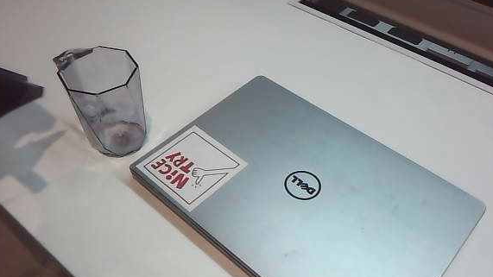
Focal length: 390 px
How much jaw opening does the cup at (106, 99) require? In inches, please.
2.9 inches
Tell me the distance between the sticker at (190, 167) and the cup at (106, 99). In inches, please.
4.4 inches
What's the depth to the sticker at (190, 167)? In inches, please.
17.4 inches
